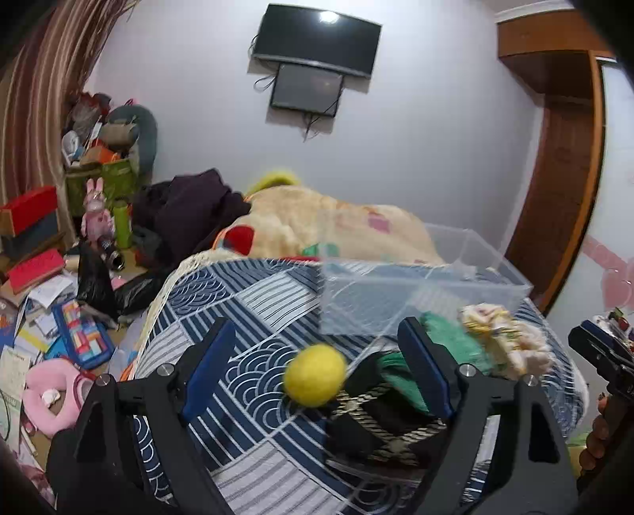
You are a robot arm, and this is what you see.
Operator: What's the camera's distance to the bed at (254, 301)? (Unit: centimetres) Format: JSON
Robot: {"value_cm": 26.2}
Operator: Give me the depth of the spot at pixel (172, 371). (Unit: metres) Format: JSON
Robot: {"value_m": 0.065}
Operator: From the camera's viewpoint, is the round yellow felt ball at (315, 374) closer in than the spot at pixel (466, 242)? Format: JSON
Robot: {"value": true}
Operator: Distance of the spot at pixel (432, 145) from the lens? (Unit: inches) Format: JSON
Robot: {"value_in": 58.4}
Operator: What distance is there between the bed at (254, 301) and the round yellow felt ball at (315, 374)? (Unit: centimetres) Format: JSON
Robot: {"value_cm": 13.5}
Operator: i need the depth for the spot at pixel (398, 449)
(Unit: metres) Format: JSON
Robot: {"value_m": 0.094}
